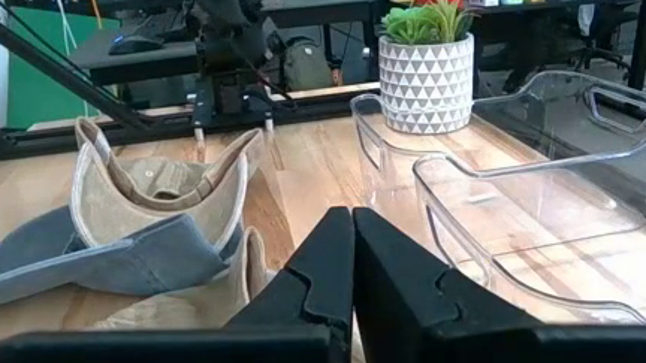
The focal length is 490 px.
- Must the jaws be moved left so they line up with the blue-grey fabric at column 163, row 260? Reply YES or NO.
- YES.
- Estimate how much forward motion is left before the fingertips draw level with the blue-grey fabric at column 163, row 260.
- Roughly 20.3 cm ahead of the tips.
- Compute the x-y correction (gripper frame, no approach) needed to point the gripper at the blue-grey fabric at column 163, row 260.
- It's 11.8 cm to the left and 14.5 cm down.
